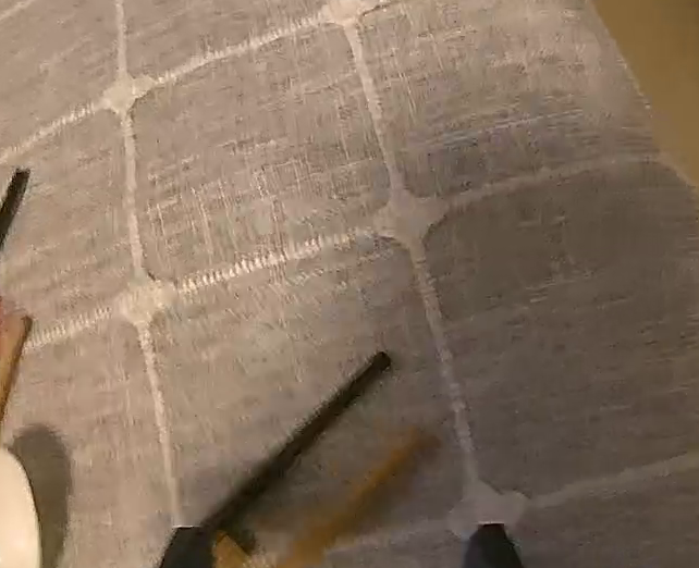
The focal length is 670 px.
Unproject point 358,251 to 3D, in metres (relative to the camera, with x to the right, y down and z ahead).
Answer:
(0.002, -0.008, 0.158)

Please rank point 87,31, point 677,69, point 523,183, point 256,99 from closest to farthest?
point 523,183
point 256,99
point 87,31
point 677,69

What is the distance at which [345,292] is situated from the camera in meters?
0.16

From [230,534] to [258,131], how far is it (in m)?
0.10

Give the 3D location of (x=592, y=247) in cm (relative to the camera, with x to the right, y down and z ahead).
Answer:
(5.5, -0.9, 14.5)

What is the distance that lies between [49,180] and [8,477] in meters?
0.09

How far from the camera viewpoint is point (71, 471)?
0.16 metres

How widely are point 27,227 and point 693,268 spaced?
183mm

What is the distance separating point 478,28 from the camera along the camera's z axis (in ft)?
0.56

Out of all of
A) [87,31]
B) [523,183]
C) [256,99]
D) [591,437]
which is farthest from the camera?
[87,31]

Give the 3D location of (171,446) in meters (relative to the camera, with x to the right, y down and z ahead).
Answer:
(-0.044, 0.039, 0.156)

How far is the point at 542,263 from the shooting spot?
0.480 ft

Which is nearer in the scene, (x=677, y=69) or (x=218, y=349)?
(x=218, y=349)

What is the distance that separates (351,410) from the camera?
147mm

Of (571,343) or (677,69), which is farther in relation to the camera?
(677,69)

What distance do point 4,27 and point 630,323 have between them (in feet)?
0.77

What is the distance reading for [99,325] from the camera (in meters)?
0.17

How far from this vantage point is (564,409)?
0.444 feet

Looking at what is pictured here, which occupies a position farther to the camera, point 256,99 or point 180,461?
point 256,99

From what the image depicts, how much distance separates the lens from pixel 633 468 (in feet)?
0.42

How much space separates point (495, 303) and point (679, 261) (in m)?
0.04

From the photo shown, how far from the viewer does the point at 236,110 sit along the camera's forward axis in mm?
179

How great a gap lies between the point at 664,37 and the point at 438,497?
1.658 ft
